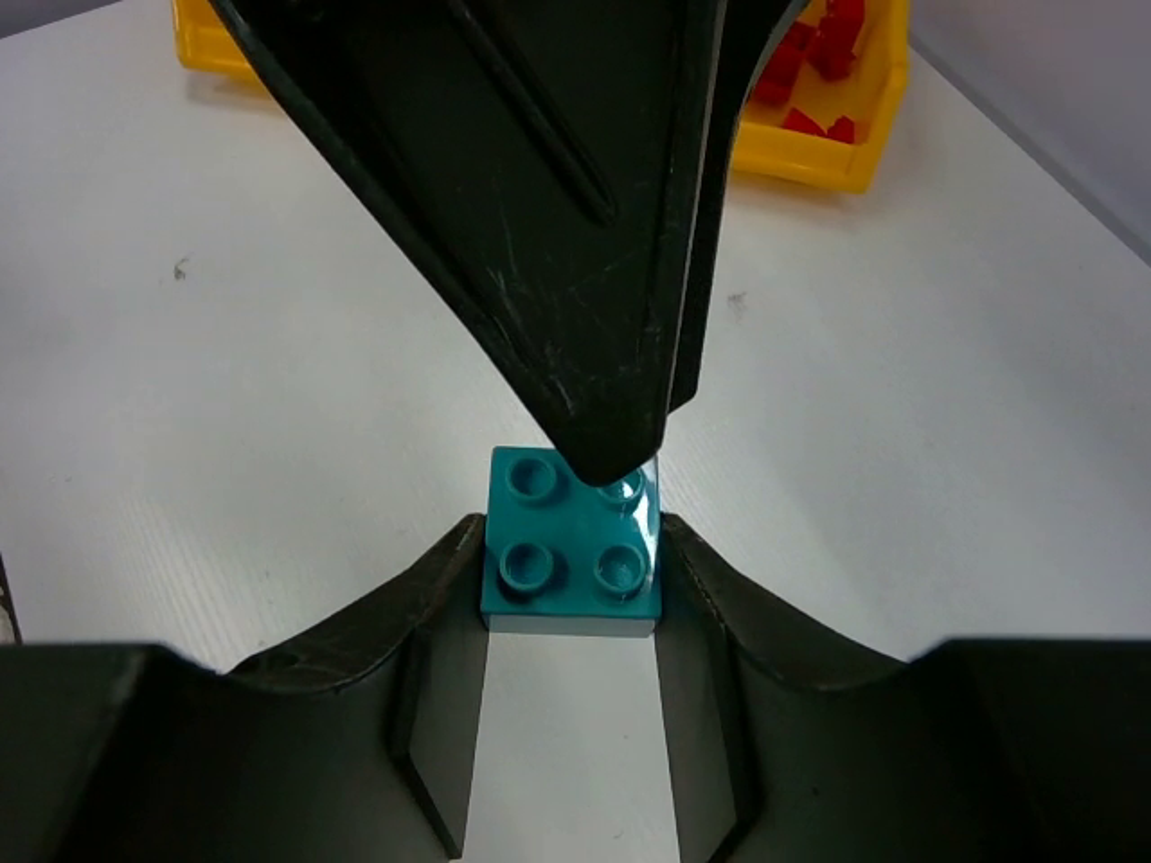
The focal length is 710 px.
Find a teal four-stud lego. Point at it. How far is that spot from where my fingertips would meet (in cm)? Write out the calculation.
Where the fingertips would meet: at (569, 528), depth ≈ 14.9 cm
Teal four-stud lego: at (569, 556), depth ≈ 12.4 cm
Forward = object depth - fingertip depth = 12.4 - 14.9 = -2.5 cm
Right of the fingertips ≈ 0.0 cm
Down from the fingertips ≈ 0.2 cm
Distance = sqrt(forward^2 + right^2 + down^2) = sqrt((-2.5)^2 + 0.0^2 + 0.2^2) = 2.5 cm
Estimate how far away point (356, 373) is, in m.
0.42
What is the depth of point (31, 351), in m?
0.43
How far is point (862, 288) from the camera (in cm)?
45.0
